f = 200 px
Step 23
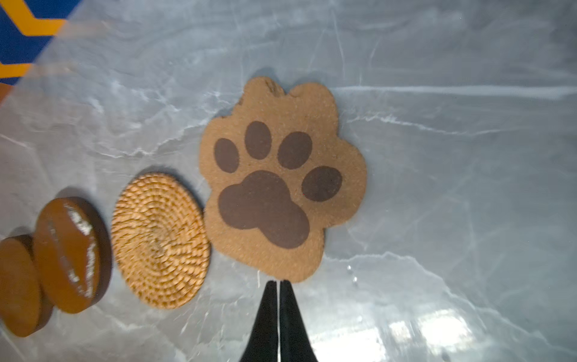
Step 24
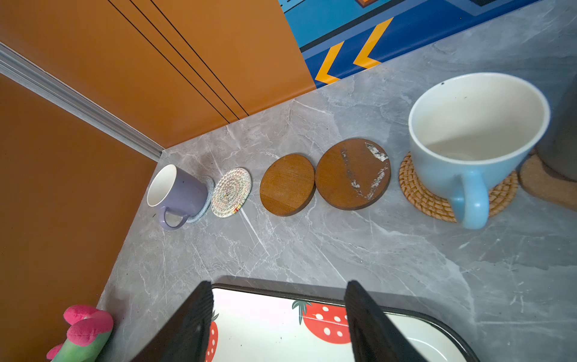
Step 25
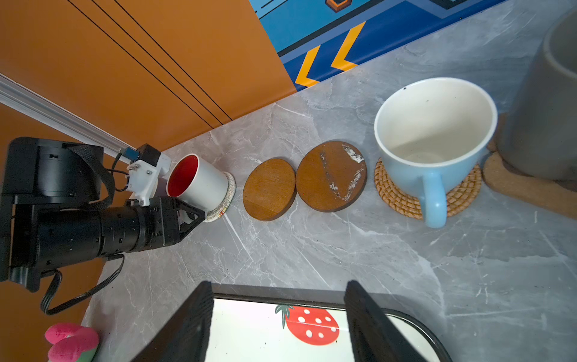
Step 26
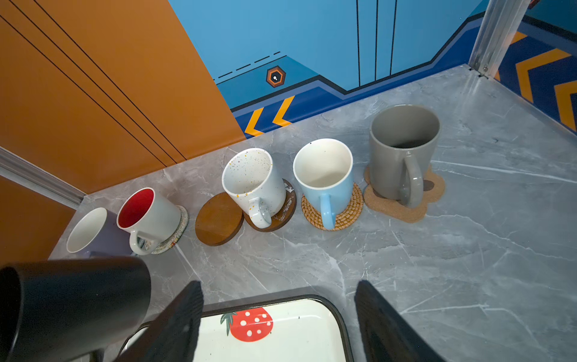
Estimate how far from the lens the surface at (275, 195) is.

Around 33.4 cm

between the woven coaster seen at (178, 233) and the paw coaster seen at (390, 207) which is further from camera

The woven coaster

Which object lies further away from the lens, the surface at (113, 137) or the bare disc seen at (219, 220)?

The surface at (113, 137)

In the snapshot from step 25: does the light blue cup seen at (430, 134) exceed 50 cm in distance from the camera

Nope

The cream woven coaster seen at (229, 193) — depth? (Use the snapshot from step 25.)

Around 40.8 cm

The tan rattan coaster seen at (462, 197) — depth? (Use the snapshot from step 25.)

Around 22.1 cm

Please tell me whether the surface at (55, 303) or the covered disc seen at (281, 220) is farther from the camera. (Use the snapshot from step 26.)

The covered disc seen at (281, 220)

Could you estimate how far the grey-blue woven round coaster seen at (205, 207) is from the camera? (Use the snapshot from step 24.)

Around 44.7 cm

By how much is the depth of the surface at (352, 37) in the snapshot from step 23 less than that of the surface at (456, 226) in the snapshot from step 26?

16.1 cm

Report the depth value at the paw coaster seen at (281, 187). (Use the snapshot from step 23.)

Around 13.4 cm

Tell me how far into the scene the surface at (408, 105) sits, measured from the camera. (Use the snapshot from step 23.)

Around 11.5 cm

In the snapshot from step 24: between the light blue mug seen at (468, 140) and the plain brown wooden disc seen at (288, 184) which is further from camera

The plain brown wooden disc

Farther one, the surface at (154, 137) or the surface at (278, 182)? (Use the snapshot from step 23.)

The surface at (154, 137)

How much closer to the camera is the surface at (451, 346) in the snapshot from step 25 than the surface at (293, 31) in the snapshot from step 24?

19.6 cm

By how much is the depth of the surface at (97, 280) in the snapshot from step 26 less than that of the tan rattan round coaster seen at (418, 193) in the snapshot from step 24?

7.6 cm

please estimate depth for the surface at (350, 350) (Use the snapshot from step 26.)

Around 23.3 cm

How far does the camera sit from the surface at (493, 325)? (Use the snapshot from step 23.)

Around 10.5 cm

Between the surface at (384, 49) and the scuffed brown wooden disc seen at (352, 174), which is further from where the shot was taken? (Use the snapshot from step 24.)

The surface at (384, 49)

